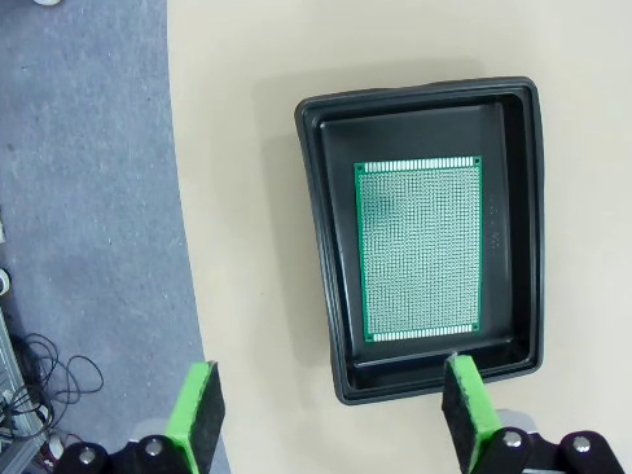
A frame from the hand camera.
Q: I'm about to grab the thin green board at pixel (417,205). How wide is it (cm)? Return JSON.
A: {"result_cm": 7.8}
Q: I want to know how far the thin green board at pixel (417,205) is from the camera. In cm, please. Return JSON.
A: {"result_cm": 28.4}
